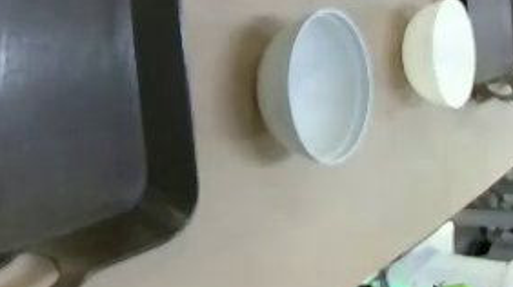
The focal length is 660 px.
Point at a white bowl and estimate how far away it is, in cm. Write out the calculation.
Pixel: (315, 66)
Edges: (314, 13), (314, 158)
Span in the image = 158 - 13 = 145 px
Actual span ≈ 10.6 cm
Distance from the camera = focal length × actual span / span in the image = 660 × 10.6 / 145 = 48.2 cm
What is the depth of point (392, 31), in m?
0.62
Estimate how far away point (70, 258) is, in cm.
35.1
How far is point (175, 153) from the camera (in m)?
0.40
